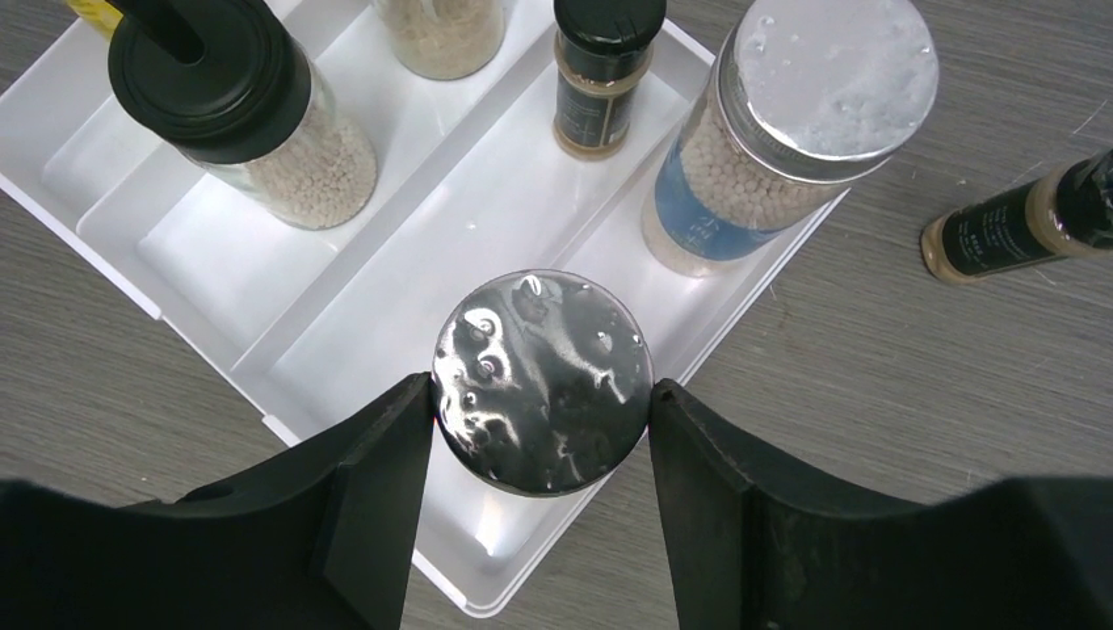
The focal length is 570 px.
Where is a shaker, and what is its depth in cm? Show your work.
Position in the image: (542, 366)
Opposite edges: (542, 271), (542, 495)
Span in the image = 495 - 271 = 224 px
Physical span ≈ 5.3 cm
Distance from the camera = focal length · physical span / span in the image = 570 · 5.3 / 224 = 13.5 cm
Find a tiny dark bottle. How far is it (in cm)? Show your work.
Position in the image: (1045, 222)
Opposite edges: (1012, 189), (1038, 262)
Span in the image = √((1038 - 1012)² + (262 - 189)²) = 77 px
Physical span ≈ 3.3 cm
Distance from the camera = focal length · physical span / span in the image = 570 · 3.3 / 77 = 24.4 cm
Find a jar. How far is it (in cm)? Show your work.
Position in the image: (234, 99)
Opposite edges: (201, 166), (293, 40)
Span in the image = √((293 - 201)² + (166 - 40)²) = 156 px
Physical span ≈ 5.8 cm
Distance from the camera = focal length · physical span / span in the image = 570 · 5.8 / 156 = 21.2 cm
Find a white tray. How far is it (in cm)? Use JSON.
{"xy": [311, 311], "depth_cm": 29.0}
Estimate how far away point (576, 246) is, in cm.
29.5
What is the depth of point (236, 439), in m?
0.292
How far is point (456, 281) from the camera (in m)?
0.299
